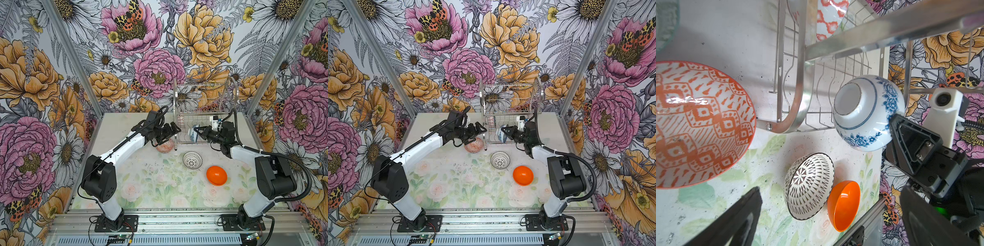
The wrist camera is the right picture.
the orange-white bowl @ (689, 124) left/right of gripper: left
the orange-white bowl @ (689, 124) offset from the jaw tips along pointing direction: 9.2 centimetres
